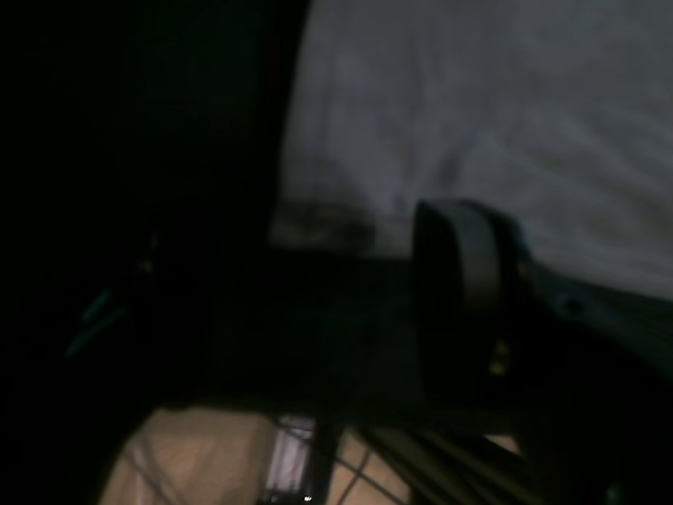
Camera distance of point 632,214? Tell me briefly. In this image, the depth of point 632,214 is roughly 16.7 cm.
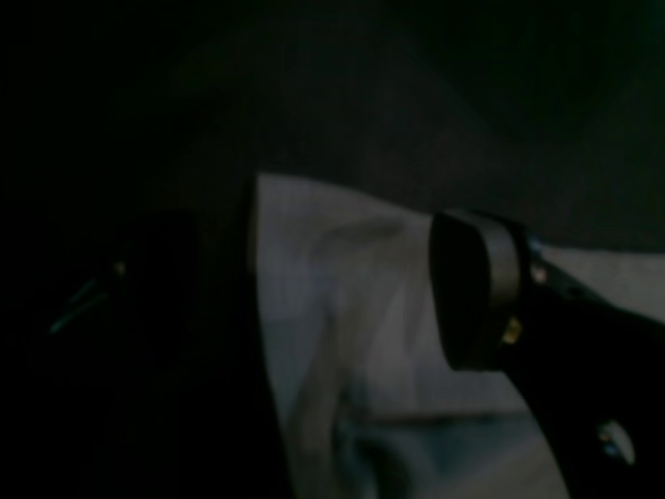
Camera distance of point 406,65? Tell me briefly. In this image, the depth of point 406,65 is roughly 13.4 cm.
